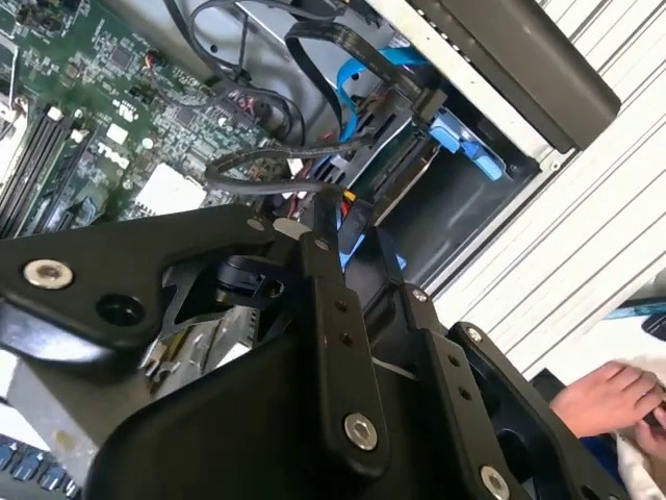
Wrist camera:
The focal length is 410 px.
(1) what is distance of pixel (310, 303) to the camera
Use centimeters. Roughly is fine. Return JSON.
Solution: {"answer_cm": 9}
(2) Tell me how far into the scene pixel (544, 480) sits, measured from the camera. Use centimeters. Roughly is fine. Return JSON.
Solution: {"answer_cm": 9}
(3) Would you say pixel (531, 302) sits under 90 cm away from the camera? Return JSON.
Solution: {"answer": true}
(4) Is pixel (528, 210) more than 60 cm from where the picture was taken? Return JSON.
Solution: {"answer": false}
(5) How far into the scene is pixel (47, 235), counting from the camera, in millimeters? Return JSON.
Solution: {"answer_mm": 74}
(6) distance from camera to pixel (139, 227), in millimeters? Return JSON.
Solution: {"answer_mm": 88}
